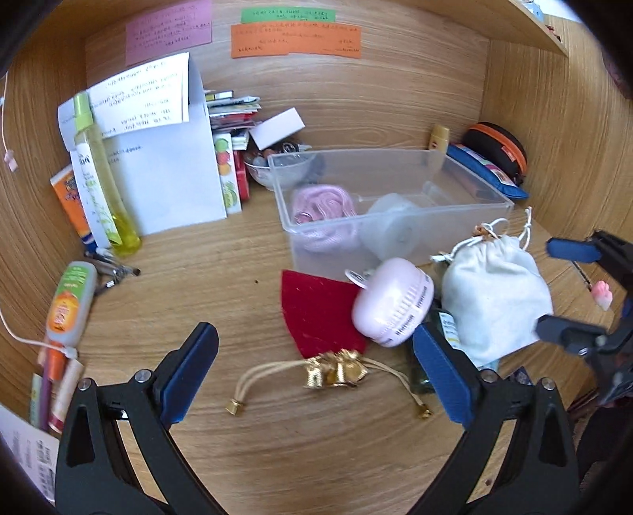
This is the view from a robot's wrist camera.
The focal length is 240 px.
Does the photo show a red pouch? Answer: yes
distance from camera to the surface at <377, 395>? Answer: 5.8 inches
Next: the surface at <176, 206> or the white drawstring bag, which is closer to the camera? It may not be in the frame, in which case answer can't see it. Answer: the white drawstring bag
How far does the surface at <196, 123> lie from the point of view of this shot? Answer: 8.4 inches
